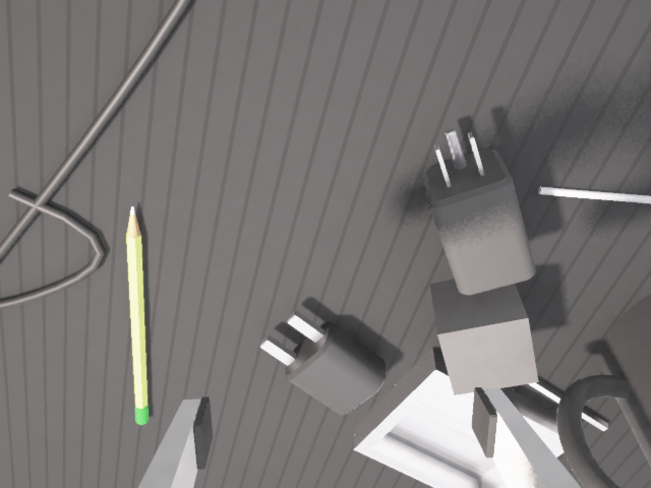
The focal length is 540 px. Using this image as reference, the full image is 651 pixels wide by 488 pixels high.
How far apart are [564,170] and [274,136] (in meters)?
0.122

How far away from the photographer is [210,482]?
1.156ft

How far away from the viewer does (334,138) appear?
0.224 m

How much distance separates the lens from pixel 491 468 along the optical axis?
1.046ft

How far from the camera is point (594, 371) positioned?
278 mm

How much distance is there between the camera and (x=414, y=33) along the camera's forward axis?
0.200 meters

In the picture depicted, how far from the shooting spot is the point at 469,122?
21.6 cm

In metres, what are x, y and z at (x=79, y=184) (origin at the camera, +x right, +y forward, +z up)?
(-0.112, 0.244, 0.027)

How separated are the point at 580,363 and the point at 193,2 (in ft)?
0.812

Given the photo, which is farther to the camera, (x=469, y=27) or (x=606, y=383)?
(x=606, y=383)

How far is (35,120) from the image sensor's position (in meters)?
0.230

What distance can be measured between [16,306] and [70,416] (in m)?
0.085

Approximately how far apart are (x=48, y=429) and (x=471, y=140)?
31.0 centimetres

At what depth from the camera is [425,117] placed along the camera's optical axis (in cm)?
21.6

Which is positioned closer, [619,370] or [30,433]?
[619,370]

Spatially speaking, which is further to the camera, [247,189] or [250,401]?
[250,401]

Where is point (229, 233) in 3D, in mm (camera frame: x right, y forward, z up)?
(-45, 252, 5)
